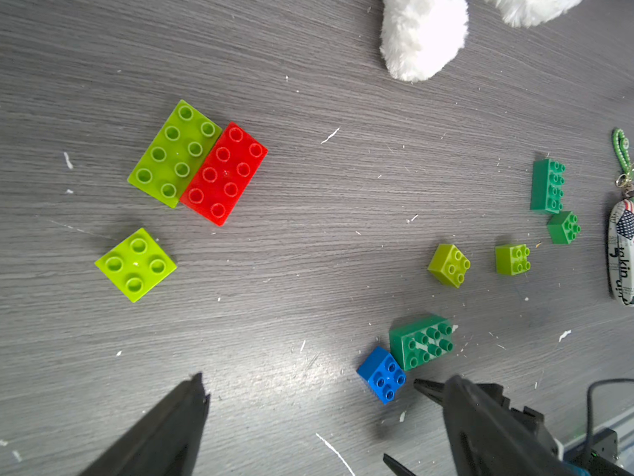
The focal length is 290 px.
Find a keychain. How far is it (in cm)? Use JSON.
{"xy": [625, 254], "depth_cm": 45.6}
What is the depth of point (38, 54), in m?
0.170
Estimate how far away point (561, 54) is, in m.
0.420
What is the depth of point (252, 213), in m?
0.225
